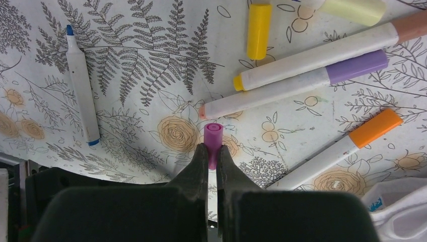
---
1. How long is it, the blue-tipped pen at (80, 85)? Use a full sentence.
From one end to the other, the blue-tipped pen at (80, 85) is roughly 11.0 cm.
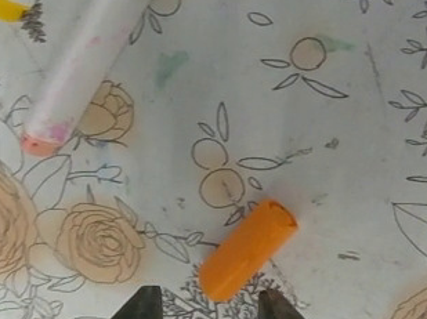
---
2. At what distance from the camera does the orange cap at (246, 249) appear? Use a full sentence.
The orange cap at (246, 249) appears at a camera distance of 16.3 cm.
